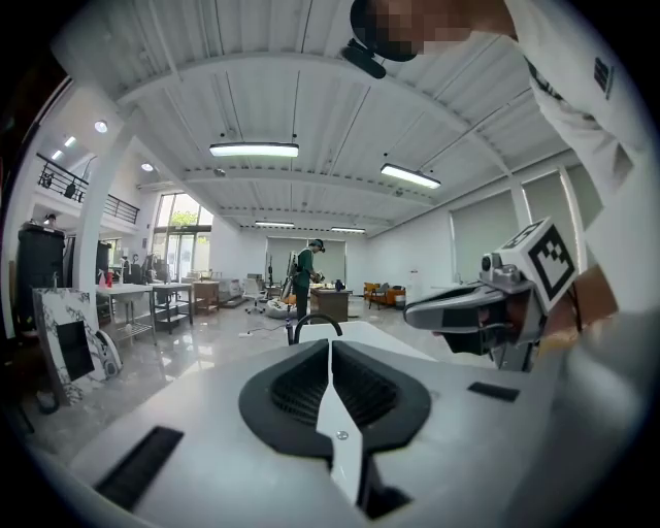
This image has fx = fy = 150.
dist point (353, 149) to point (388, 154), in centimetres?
approx. 61.8 cm

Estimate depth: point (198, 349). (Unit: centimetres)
approx. 172.9 cm

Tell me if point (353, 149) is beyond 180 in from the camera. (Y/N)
N

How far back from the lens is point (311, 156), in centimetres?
approx. 240.6 cm

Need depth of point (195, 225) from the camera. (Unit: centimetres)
approx. 478.7 cm

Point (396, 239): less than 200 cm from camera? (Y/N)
N

